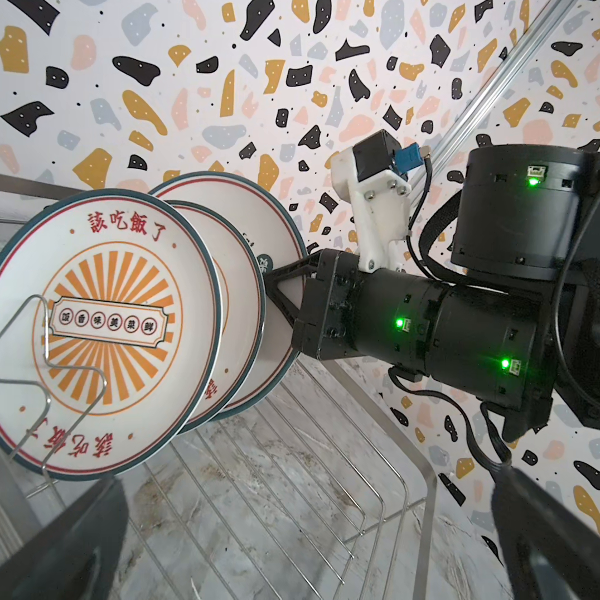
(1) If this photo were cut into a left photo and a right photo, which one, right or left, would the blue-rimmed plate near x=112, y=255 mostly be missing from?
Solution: right
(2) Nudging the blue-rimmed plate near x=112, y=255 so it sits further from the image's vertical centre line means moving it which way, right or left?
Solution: left
